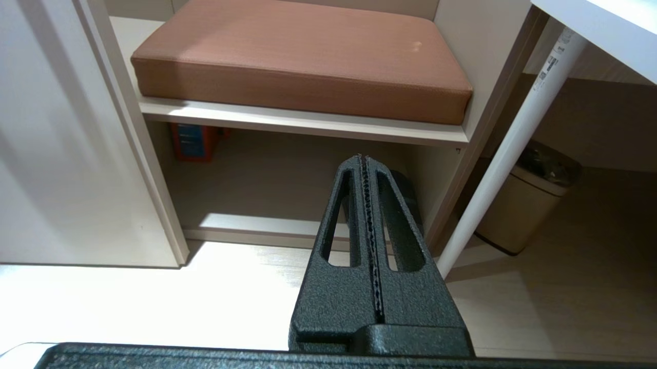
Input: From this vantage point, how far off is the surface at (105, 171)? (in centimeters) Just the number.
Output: 64.3
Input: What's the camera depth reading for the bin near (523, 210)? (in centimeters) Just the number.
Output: 87.2
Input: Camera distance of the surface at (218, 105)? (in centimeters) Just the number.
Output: 67.6
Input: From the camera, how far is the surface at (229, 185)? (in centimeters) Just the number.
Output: 101.9
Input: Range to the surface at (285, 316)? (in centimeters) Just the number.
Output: 80.2
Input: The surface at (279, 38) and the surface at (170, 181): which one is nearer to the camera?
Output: surface at (279, 38)
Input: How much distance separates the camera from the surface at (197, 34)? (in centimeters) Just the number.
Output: 70.3
